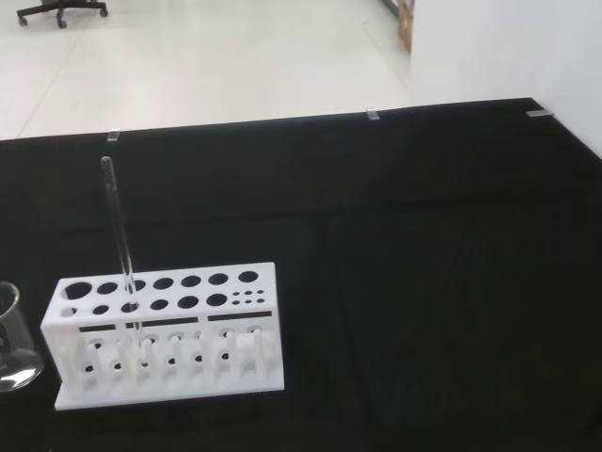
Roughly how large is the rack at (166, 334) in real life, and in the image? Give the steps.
Real span ≈ 22.9 cm
Edge pixels: (43, 335), (277, 314)
Span in the image = √((277 - 43)² + (335 - 314)²) = 235 px
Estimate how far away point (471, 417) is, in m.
0.56
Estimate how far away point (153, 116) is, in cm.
293.8
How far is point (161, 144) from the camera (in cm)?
106.3
